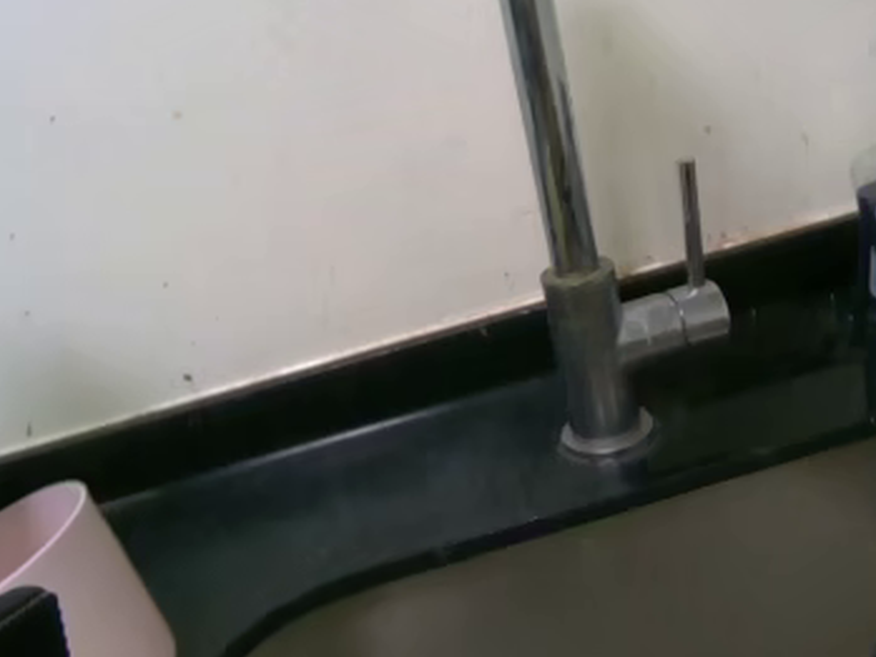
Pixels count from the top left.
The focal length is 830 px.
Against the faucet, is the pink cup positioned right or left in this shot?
Left

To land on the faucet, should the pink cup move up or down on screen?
Up

